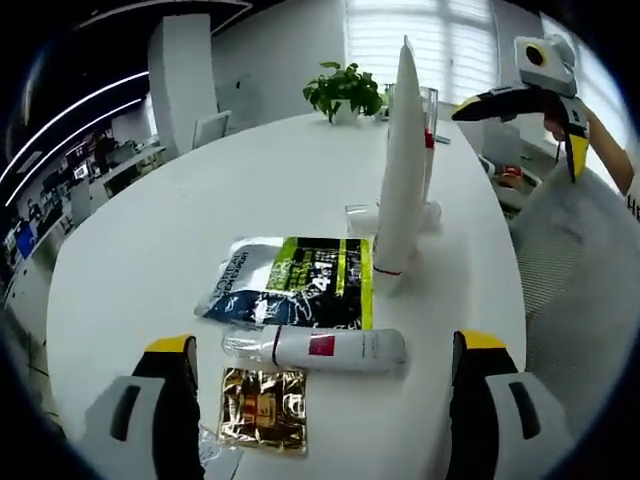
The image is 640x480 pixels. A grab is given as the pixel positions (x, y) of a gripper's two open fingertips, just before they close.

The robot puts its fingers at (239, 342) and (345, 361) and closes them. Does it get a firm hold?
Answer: No

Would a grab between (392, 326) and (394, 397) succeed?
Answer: No

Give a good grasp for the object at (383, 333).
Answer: [[293, 386], [306, 324]]

